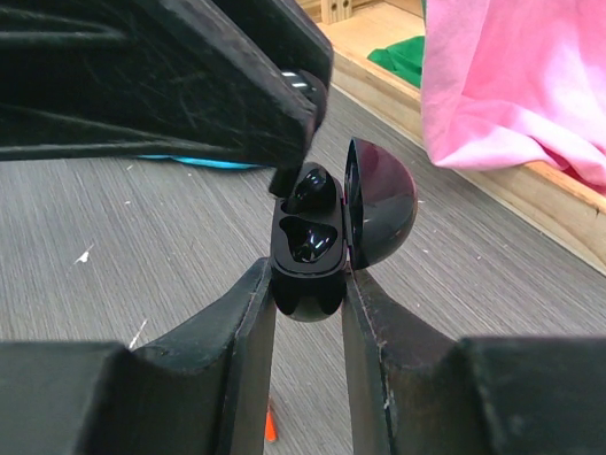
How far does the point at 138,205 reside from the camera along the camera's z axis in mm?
432

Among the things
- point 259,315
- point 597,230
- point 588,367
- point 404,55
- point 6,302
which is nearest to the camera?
point 588,367

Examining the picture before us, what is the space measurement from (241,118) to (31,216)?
1.411 feet

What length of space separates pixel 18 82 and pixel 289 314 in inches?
3.20

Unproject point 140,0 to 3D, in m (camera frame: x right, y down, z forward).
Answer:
(-0.024, -0.033, 0.065)

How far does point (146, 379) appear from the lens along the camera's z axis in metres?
0.044

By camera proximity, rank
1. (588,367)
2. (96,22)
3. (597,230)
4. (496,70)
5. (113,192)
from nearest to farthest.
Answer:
(588,367) < (96,22) < (597,230) < (496,70) < (113,192)

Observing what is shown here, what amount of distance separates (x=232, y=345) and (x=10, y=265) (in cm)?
39.2

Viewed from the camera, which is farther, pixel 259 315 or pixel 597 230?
pixel 597 230

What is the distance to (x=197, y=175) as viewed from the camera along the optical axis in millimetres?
457

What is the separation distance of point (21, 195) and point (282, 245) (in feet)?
1.433

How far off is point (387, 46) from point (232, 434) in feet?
2.055

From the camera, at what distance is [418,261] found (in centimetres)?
36.2

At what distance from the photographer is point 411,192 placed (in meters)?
0.115

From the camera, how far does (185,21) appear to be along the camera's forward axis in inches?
2.68

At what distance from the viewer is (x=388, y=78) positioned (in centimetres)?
46.3

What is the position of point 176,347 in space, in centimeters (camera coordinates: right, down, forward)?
(-2.2, 2.0, 7.8)

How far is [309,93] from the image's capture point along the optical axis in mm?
88

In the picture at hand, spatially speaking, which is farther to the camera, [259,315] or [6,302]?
[6,302]

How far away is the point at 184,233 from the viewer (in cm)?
40.2

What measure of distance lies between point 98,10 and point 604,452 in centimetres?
8.1

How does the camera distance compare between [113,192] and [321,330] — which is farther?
[113,192]

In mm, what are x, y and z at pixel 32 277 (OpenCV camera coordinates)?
(-225, 42, 380)
